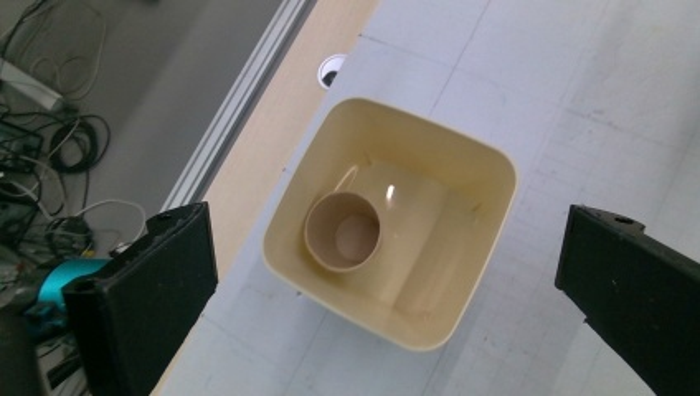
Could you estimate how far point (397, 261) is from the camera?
39.3cm

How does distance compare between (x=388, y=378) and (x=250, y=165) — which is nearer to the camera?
(x=388, y=378)

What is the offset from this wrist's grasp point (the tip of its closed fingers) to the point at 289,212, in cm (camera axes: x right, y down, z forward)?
(-6.0, 0.4, 18.4)

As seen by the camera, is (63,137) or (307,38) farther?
(63,137)

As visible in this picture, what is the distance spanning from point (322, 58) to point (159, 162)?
1.020 metres

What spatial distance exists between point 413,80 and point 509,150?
0.464 ft

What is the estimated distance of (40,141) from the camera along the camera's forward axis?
1.368m

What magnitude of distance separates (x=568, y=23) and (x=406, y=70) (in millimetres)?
193

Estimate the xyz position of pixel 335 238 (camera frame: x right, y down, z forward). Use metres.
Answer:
(-0.016, 0.045, 0.401)

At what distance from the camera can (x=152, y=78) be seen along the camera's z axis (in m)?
1.363

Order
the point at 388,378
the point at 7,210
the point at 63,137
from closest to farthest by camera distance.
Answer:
the point at 388,378 → the point at 7,210 → the point at 63,137

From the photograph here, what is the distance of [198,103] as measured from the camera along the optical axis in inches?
51.18

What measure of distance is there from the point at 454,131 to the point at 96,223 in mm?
1409

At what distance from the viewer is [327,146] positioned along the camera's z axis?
315mm

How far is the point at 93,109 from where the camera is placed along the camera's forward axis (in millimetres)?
1385

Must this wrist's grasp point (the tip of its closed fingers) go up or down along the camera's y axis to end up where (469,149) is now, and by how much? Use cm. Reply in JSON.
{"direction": "up", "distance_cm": 4.6}

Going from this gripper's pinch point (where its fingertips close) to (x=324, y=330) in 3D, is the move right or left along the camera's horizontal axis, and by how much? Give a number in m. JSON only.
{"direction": "left", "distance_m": 0.038}

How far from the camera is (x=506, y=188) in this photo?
269 mm

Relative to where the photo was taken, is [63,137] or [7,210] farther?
[63,137]

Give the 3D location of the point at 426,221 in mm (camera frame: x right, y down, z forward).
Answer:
(84, 26, 396)

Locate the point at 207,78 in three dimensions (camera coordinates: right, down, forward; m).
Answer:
(-0.528, -0.442, 1.315)

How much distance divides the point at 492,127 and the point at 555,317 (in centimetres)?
21.0

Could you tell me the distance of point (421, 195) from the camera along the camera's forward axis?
15.86 inches

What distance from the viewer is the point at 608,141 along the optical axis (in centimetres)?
38.0

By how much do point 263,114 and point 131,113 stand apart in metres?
1.138

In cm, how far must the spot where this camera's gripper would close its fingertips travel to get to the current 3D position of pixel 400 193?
29.8

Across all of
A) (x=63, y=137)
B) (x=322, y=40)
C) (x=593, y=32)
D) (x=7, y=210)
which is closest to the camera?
(x=593, y=32)
